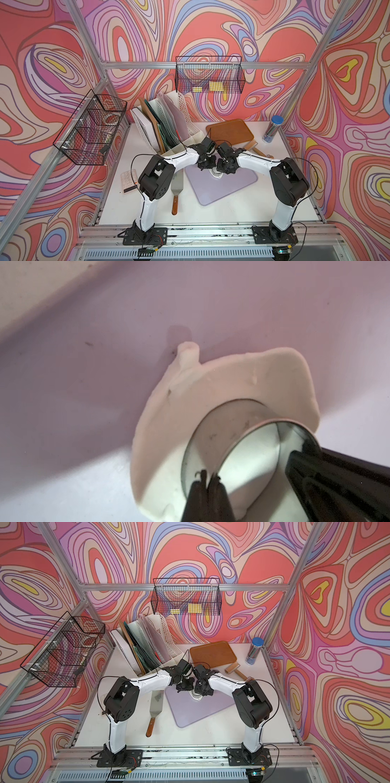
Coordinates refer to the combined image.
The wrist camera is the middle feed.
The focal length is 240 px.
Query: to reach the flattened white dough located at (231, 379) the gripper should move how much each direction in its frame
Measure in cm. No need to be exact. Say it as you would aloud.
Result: One centimetre right, then three centimetres up, then four centimetres forward.
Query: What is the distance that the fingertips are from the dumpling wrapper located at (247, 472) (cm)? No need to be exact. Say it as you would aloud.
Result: Four centimetres.
